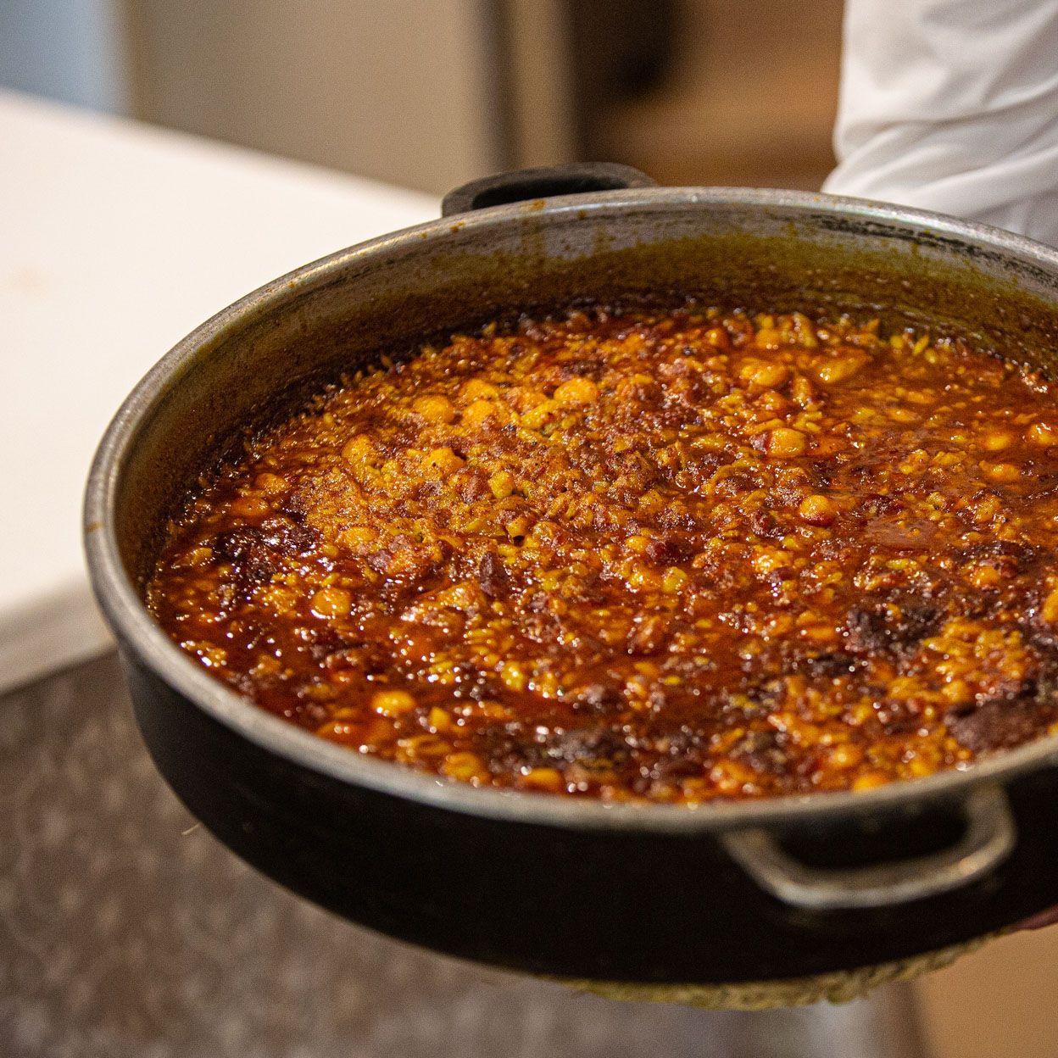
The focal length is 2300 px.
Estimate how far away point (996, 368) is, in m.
1.04
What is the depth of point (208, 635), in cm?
87.2
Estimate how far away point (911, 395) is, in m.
1.03
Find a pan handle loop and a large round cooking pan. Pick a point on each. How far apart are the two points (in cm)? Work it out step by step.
Pan handle loop: at (882, 877), depth ≈ 72.6 cm
Large round cooking pan: at (672, 850), depth ≈ 72.7 cm
Offset in the image plane ≈ 6.7 cm
Depth offset = 72.7 - 72.6 = 0.1 cm
Straight-line distance = √(offset in the image plane² + depth offset²) = √(6.7² + 0.1²) = 6.7 cm
